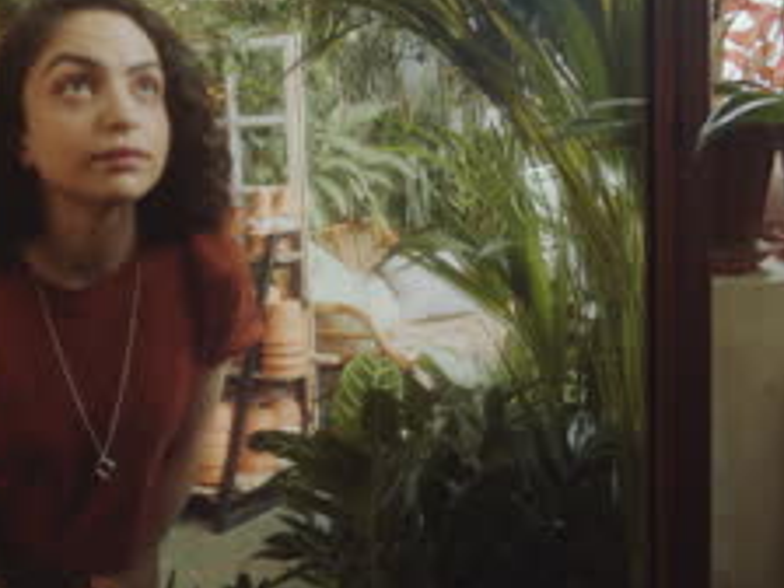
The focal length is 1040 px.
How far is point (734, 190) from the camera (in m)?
1.11
